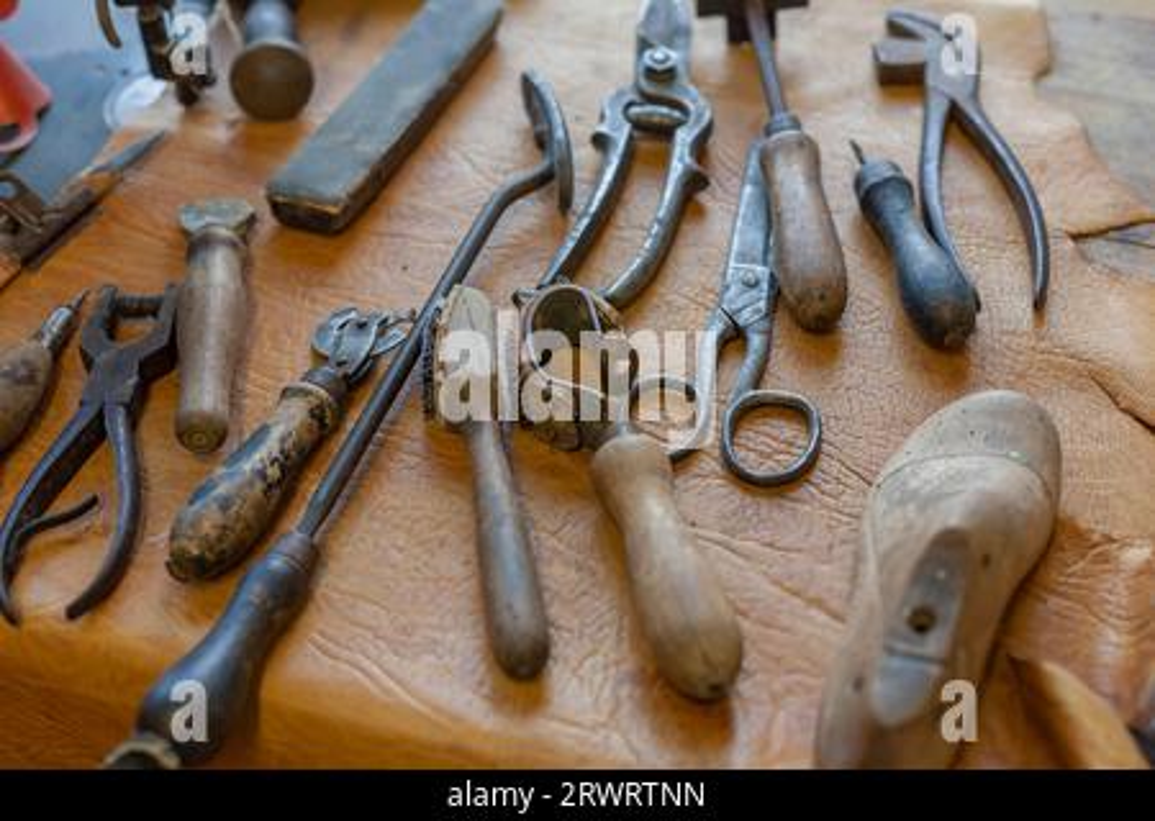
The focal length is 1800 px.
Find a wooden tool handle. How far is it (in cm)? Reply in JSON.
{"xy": [668, 570], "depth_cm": 72.9}
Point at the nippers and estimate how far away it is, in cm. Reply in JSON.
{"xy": [961, 103], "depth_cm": 97.1}
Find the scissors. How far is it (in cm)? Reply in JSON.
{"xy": [755, 334], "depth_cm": 85.2}
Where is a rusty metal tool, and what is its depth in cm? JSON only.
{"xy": [301, 545], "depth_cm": 76.4}
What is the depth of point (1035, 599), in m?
0.757
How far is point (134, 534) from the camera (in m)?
0.791
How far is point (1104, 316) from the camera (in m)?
0.867
